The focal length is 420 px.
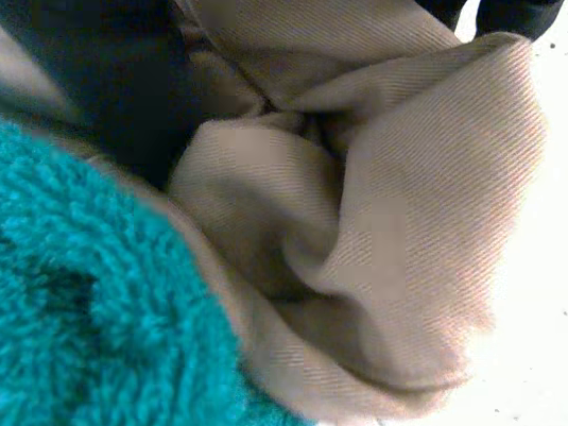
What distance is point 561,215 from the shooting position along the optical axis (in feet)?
1.52

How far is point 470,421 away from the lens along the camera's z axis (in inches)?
18.67

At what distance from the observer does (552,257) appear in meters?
0.46

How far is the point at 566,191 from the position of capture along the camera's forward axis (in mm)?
462

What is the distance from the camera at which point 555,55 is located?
46.2 centimetres

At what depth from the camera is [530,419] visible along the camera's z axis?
0.47 m
